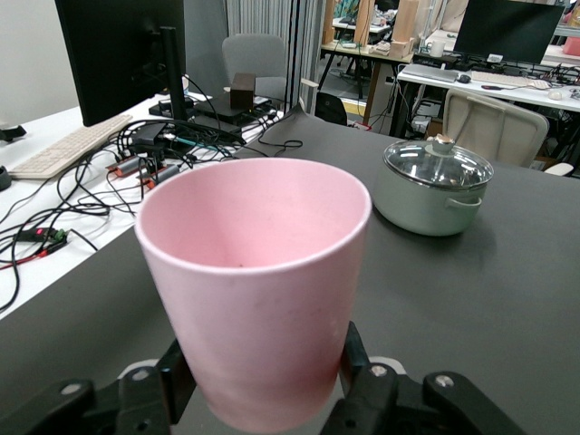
Question: Give a pixel on the pink cup, and its distance along the optical axis in mm.
Answer: (258, 273), 80 millimeters

